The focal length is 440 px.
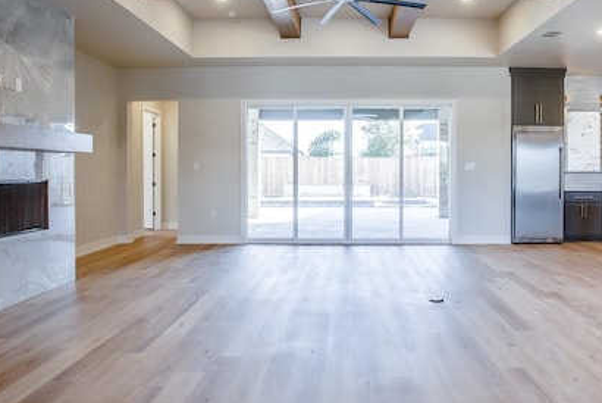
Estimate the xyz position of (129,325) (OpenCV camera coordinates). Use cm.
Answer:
(-118, 87, 327)

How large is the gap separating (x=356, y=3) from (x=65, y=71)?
9.64 feet

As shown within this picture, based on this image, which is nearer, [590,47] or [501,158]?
[590,47]

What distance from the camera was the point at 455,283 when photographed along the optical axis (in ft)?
14.0

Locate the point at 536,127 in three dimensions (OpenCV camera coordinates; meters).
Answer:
(3.64, -1.14, 6.46)

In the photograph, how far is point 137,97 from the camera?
716 centimetres

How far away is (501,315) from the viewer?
3223 mm

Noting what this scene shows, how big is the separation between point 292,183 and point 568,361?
4.98 metres

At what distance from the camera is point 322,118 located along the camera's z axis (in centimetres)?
687

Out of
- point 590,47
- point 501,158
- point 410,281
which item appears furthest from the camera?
point 501,158

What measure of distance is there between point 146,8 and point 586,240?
6998 mm

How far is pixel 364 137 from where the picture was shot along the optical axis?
22.3 ft

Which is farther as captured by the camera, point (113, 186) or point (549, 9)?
point (113, 186)

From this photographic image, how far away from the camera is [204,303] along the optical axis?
12.4 feet

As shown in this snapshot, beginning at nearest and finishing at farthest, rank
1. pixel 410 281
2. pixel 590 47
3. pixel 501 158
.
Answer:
pixel 410 281 < pixel 590 47 < pixel 501 158

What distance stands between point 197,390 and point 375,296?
6.46ft

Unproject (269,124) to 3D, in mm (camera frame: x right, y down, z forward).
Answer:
(-470, -1216, 7017)

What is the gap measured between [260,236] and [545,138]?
468 cm

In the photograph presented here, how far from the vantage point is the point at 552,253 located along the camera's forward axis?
5717 mm

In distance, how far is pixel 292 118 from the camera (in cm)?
690

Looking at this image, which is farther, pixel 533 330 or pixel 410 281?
pixel 410 281

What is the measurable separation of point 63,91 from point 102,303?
7.08ft

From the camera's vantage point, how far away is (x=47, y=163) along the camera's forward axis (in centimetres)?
442
